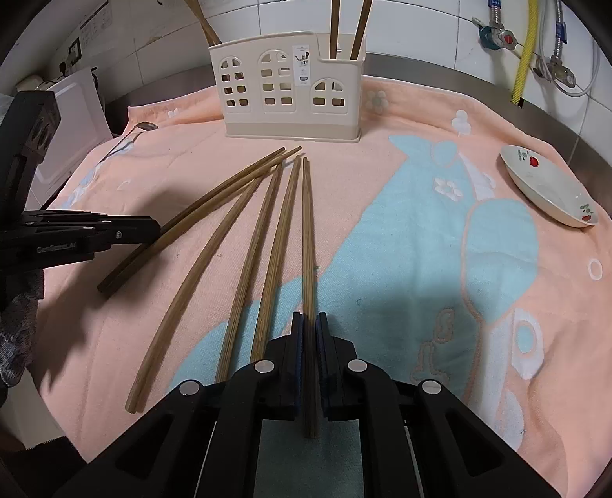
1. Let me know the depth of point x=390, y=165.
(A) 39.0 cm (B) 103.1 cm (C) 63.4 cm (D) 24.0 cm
D
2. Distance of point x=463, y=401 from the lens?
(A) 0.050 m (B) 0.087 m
B
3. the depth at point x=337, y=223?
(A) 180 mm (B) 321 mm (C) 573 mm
A
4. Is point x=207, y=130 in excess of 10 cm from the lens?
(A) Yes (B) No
A
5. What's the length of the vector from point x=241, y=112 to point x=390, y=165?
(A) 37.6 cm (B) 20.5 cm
B
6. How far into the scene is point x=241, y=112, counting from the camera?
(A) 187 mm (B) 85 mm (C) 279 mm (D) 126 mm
C
